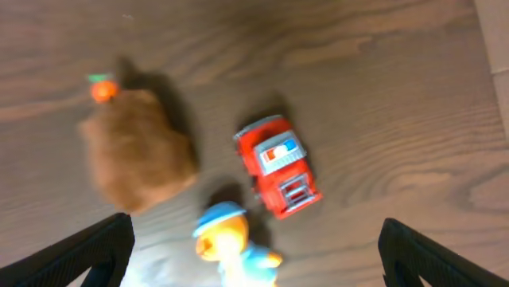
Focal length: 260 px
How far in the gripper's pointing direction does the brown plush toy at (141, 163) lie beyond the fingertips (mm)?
111 mm
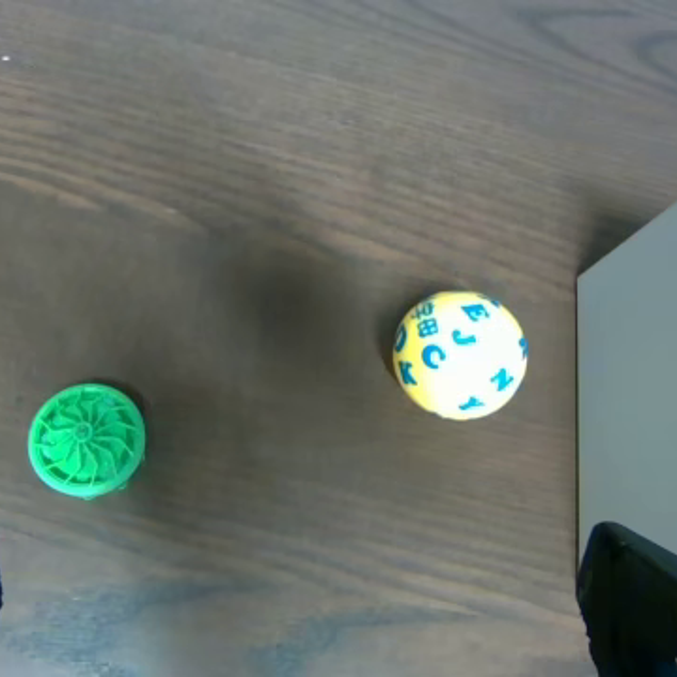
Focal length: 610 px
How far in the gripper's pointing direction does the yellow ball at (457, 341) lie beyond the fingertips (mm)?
184 mm
